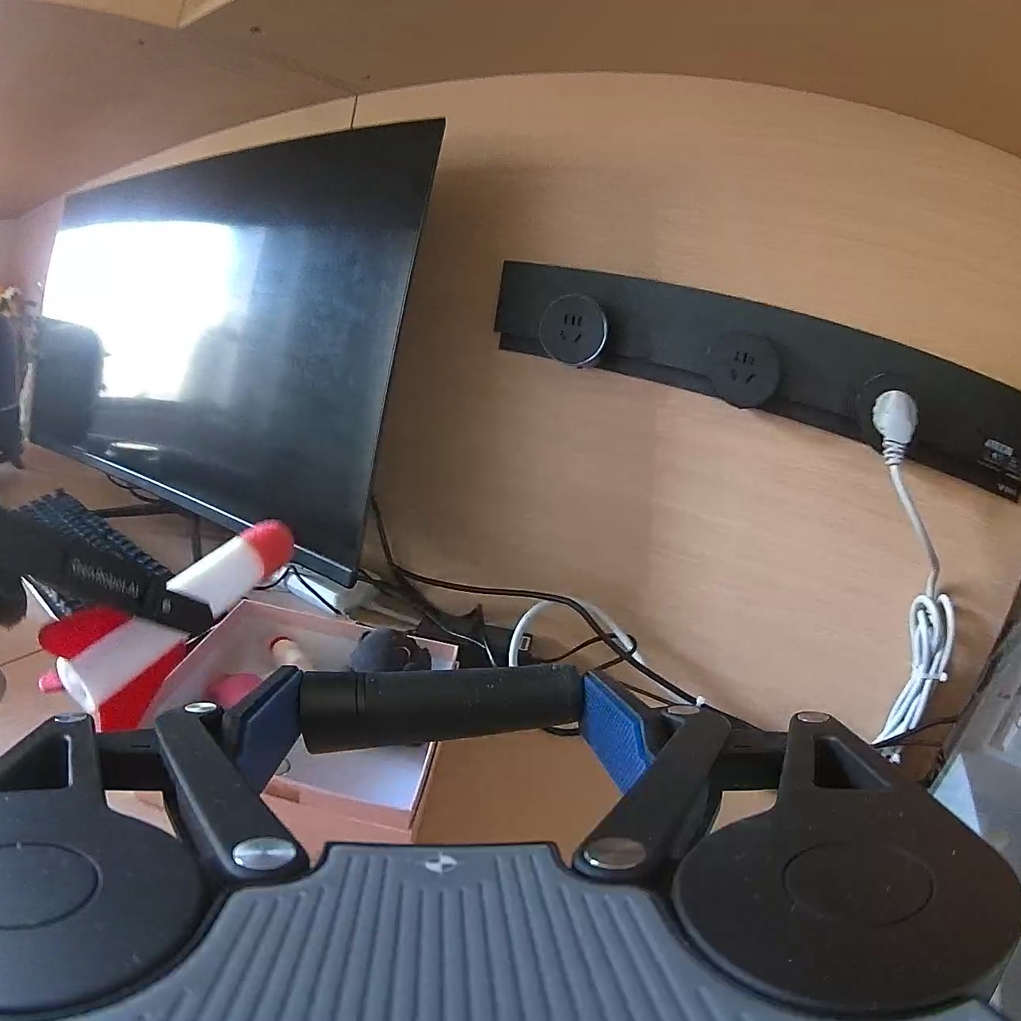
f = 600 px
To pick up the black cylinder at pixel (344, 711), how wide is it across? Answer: About 1.6 centimetres across.
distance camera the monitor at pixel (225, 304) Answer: Around 55.5 centimetres.
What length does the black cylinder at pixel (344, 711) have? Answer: Probably 6.4 centimetres.
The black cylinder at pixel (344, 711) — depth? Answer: It's about 12.6 centimetres away.
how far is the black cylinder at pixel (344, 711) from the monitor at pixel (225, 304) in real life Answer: Around 55.4 centimetres, point to point.
